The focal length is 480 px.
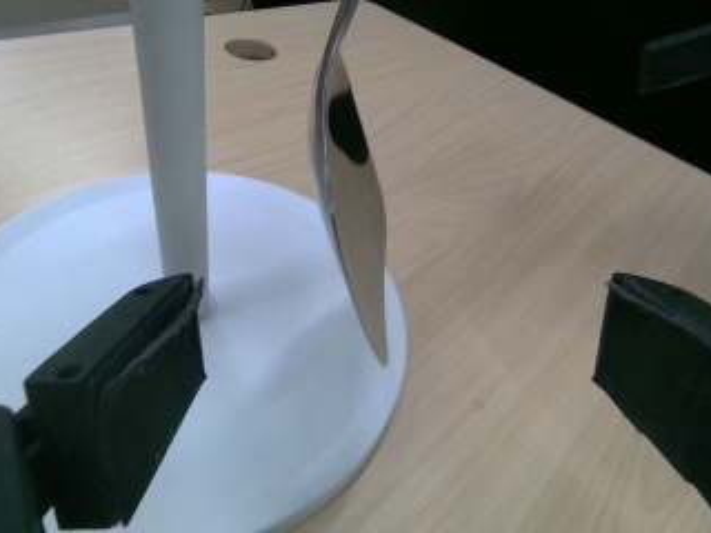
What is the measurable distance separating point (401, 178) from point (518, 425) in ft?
0.634

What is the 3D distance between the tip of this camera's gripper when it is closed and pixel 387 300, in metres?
0.135

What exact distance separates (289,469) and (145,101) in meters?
0.137

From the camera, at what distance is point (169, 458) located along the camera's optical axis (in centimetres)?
17.5

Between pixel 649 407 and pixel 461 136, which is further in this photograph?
pixel 461 136

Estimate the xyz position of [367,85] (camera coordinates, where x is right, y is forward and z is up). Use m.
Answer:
(0.011, 0.451, 0.169)

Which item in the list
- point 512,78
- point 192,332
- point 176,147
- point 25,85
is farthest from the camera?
point 512,78

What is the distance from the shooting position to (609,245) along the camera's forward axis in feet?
1.132

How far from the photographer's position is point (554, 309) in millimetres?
287

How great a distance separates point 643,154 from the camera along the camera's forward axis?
1.529ft

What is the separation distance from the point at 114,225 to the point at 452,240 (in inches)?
7.83

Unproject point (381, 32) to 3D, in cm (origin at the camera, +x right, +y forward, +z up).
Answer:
(2.9, 55.7, 27.2)

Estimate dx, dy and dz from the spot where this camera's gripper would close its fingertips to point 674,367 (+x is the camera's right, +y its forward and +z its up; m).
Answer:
(0.040, -0.040, -0.008)

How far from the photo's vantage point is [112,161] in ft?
1.000

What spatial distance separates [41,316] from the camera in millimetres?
206

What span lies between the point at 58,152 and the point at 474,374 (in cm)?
28.3

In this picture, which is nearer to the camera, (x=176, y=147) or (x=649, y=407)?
(x=649, y=407)

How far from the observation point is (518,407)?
0.233 metres

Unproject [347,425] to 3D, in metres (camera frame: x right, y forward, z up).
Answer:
(-0.003, 0.198, -0.065)

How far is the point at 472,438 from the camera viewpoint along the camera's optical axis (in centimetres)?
21.7

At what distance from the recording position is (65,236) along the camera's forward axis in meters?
0.239

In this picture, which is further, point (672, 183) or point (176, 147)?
point (672, 183)

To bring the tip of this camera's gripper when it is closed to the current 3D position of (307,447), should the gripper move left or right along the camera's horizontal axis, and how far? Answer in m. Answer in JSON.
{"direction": "left", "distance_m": 0.027}

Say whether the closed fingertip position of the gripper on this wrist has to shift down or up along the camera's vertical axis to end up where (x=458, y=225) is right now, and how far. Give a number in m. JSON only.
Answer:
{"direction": "up", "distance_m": 0.035}

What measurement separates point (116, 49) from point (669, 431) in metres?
0.469

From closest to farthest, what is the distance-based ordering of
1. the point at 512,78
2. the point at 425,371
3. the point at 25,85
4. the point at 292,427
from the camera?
1. the point at 292,427
2. the point at 425,371
3. the point at 25,85
4. the point at 512,78

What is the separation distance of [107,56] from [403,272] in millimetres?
315
